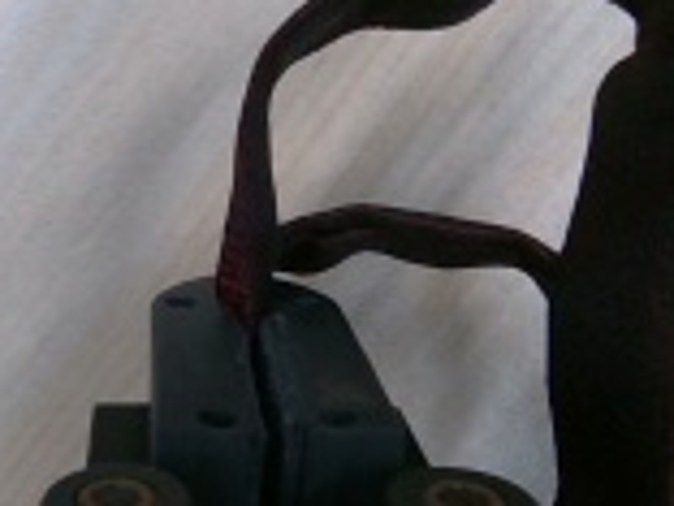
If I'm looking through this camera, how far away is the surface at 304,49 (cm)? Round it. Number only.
12
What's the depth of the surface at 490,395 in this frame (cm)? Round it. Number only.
13
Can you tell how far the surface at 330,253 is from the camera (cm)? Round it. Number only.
11
